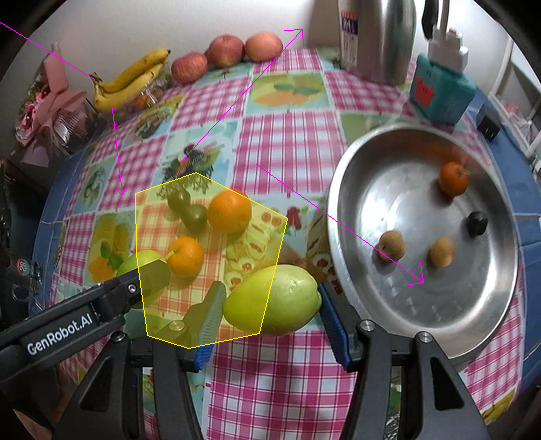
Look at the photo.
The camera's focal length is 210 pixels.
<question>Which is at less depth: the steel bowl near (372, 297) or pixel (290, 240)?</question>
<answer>That's the steel bowl near (372, 297).</answer>
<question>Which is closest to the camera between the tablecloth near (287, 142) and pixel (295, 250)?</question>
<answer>Pixel (295, 250) is closest.</answer>
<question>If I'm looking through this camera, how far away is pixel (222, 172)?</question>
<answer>About 219 mm.</answer>
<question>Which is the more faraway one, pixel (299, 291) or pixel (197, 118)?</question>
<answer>Pixel (197, 118) is further.</answer>
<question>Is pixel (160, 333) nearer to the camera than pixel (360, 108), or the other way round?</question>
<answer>Pixel (160, 333) is closer to the camera.</answer>
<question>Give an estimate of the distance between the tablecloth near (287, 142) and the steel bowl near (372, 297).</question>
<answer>About 179 mm.</answer>
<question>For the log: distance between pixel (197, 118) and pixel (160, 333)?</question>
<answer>293 mm</answer>
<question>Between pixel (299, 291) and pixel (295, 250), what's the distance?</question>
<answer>It comes to 83 mm.</answer>
